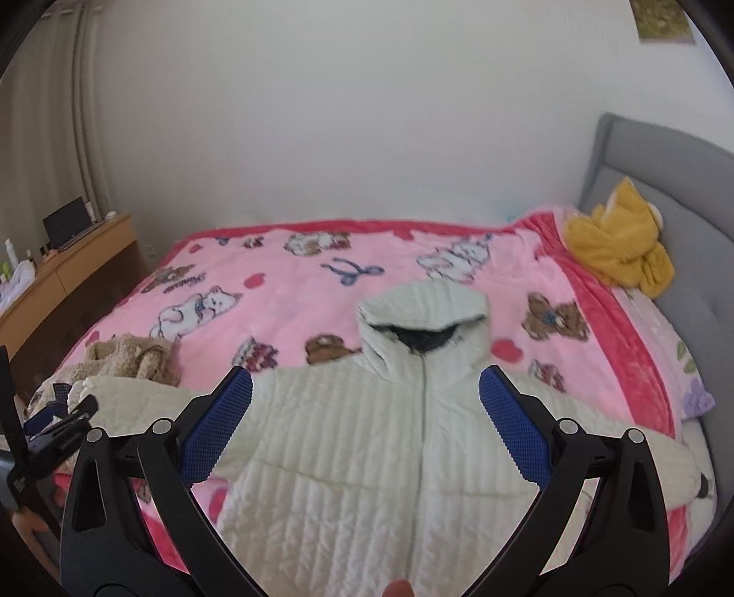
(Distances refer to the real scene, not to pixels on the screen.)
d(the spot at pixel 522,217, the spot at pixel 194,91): 169.9 cm
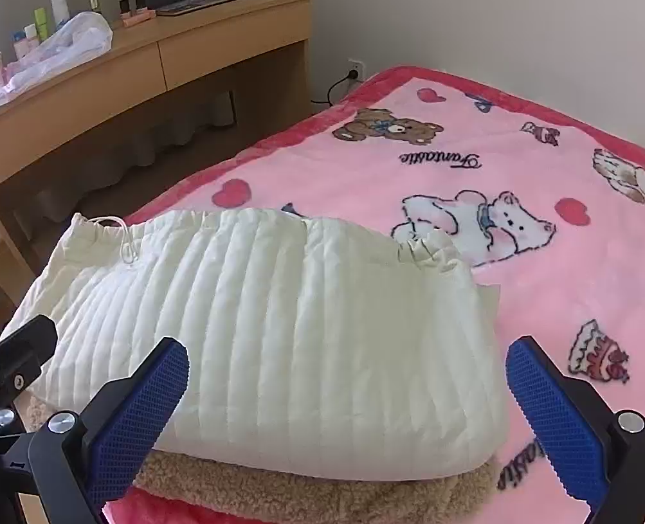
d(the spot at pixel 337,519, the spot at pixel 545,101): 126.7 cm
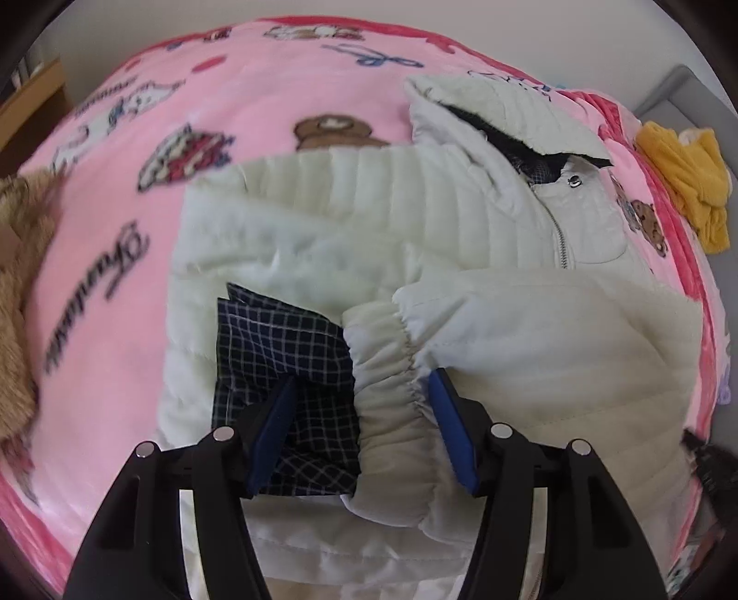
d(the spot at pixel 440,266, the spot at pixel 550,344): 6.9 cm
